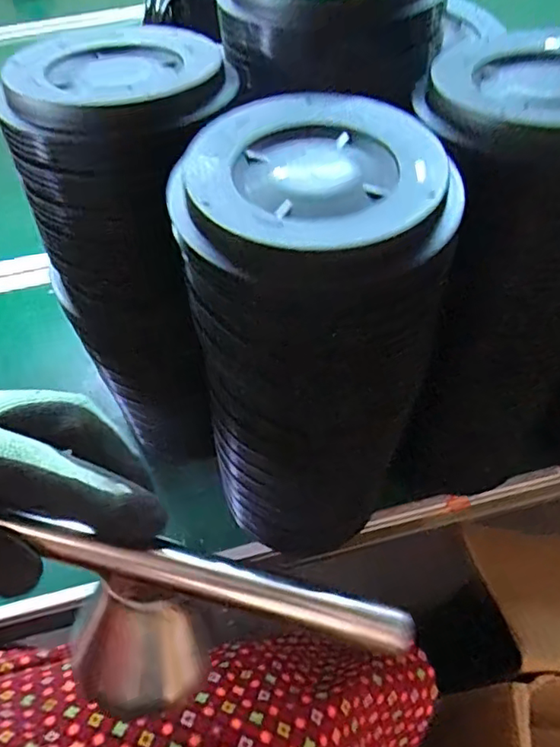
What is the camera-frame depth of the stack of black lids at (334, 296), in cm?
35.3
